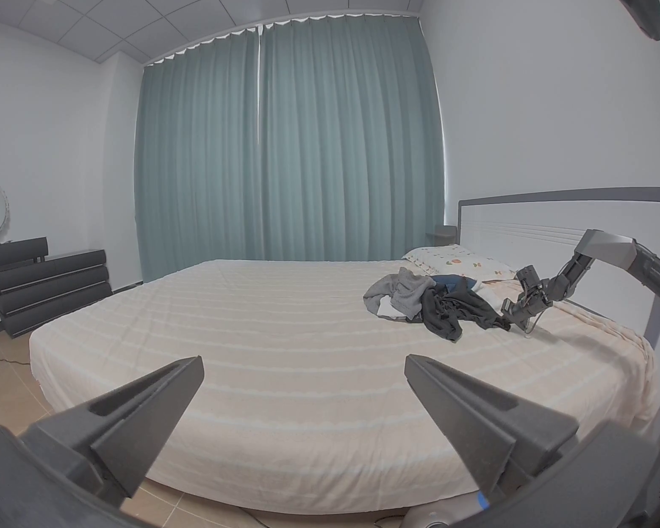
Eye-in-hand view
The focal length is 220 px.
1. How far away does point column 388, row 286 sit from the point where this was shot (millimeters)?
about 794 mm
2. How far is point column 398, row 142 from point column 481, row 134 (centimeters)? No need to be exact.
about 75 cm
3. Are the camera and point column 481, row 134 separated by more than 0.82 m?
yes
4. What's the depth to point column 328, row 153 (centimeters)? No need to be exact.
about 180 cm
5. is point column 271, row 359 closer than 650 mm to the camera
yes
